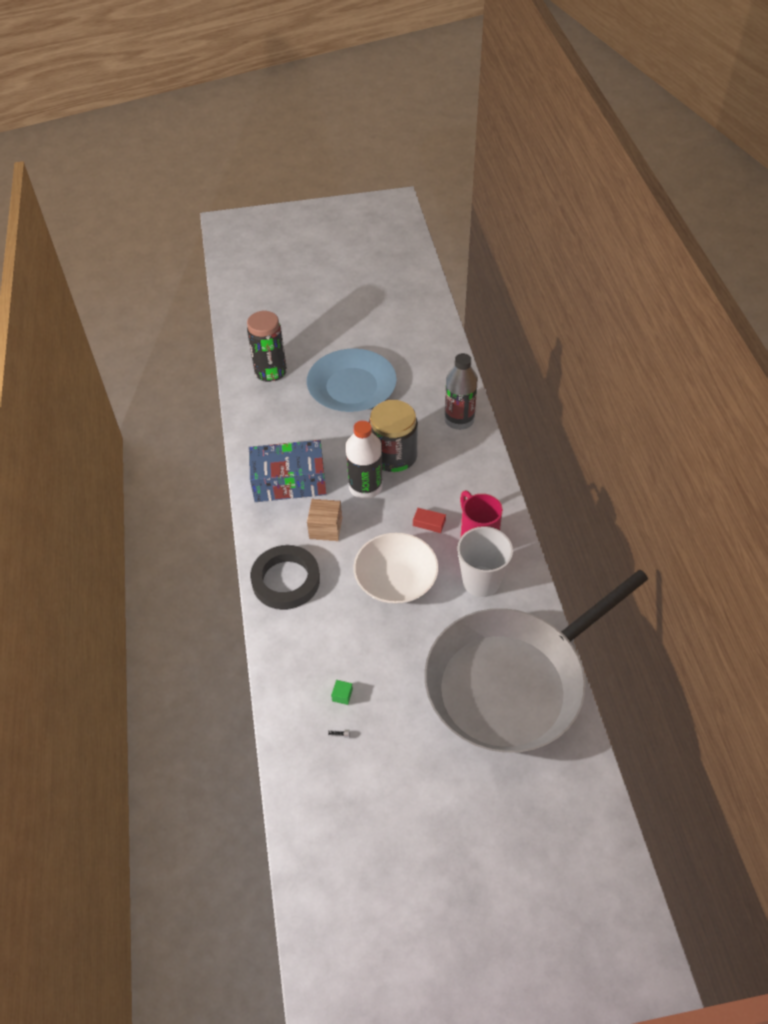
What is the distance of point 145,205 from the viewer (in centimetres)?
346.0

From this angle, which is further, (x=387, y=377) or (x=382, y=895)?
(x=387, y=377)

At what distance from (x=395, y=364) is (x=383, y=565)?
492mm

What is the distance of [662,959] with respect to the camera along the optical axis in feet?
3.916

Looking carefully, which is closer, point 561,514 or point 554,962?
point 554,962

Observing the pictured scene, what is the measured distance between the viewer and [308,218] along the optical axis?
2180mm

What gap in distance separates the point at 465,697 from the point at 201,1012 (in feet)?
3.054

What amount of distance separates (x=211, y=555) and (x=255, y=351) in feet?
2.763

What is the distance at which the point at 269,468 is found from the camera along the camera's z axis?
1629 mm

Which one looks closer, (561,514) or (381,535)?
(381,535)

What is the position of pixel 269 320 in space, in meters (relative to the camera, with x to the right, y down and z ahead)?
(-0.216, -0.361, 1.758)

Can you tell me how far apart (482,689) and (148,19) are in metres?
3.386

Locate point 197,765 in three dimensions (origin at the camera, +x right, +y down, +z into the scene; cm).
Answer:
(-42.5, 57.8, 212.3)

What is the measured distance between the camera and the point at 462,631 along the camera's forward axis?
1464 mm

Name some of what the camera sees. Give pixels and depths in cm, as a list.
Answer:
- box [286, 471]: 162.4 cm

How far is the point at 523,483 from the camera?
2.258 meters

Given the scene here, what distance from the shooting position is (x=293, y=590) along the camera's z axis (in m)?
1.520

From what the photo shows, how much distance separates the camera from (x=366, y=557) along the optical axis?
1.560 meters
